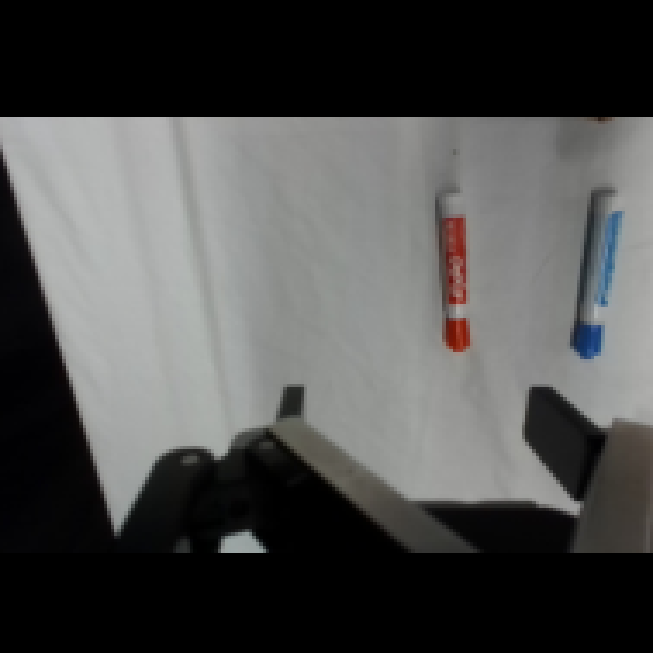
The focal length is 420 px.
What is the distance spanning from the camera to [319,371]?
1.181ft

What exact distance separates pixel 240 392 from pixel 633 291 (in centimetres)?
32.9

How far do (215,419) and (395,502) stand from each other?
32.8 cm

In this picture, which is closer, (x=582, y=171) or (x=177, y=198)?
(x=582, y=171)

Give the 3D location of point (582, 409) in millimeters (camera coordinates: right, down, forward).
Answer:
(214, 70, 344)

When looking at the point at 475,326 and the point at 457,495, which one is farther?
the point at 457,495

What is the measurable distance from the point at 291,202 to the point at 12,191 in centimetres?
23.1

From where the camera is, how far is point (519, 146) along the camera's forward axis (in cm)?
30.1

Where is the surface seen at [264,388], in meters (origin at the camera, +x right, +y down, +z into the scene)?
(-0.055, 0.055, 0.370)

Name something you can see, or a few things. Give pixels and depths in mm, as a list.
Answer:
- blue pen (595, 274): 307 mm
- red pen (454, 271): 315 mm

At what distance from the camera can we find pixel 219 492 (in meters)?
0.099

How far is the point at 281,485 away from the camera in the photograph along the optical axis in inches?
3.67

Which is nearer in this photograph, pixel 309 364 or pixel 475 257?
pixel 475 257

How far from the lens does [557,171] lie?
302mm

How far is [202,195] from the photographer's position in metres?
0.333

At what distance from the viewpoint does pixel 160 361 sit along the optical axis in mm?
373

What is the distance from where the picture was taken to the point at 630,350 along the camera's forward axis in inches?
12.93

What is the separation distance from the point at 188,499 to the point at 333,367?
0.896ft
